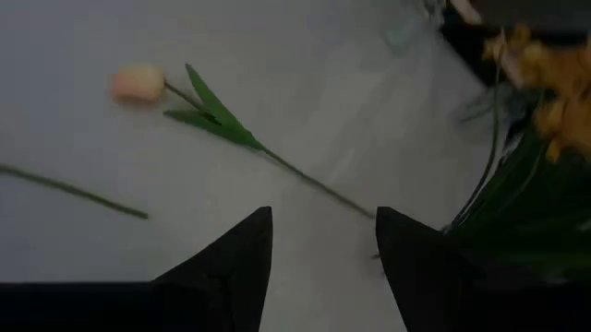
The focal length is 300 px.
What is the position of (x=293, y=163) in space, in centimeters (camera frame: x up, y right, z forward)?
(0.6, -0.5, 34.8)

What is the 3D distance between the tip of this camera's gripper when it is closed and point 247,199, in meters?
0.211

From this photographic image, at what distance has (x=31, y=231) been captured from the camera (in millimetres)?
225

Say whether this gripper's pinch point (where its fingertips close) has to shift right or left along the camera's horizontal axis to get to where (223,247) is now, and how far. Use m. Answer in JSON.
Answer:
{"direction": "left", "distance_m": 0.028}

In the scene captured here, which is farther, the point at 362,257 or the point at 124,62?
the point at 362,257

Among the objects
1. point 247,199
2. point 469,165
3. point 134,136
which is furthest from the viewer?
point 469,165

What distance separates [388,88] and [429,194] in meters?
0.174

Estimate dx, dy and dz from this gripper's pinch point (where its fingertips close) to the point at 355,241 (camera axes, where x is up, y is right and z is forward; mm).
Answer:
(-69, 59, 252)

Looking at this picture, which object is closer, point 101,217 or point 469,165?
point 101,217

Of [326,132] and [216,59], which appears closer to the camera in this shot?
[216,59]

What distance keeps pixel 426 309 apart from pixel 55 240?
272 mm

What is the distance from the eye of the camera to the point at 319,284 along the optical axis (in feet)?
1.066

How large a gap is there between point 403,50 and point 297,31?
0.202 metres

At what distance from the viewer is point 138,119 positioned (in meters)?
0.281

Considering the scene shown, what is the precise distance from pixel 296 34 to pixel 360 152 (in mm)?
182

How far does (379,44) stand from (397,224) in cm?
46.1

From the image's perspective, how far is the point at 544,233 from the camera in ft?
0.766

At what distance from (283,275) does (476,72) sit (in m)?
0.562

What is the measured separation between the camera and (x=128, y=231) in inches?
10.02

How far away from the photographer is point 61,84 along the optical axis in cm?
25.8

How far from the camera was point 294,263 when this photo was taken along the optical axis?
317mm

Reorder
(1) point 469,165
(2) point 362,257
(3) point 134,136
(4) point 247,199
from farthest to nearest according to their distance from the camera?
(1) point 469,165 → (2) point 362,257 → (4) point 247,199 → (3) point 134,136

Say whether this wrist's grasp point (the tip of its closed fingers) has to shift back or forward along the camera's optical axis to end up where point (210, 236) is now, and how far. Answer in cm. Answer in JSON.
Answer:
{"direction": "forward", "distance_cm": 17.5}

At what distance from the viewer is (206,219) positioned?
28.7 cm

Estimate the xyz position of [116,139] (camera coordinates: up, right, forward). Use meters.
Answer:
(0.026, -0.163, 0.268)

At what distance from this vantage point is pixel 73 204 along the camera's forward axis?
24.1cm

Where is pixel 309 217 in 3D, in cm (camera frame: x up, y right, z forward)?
(-5.5, 1.4, 34.1)
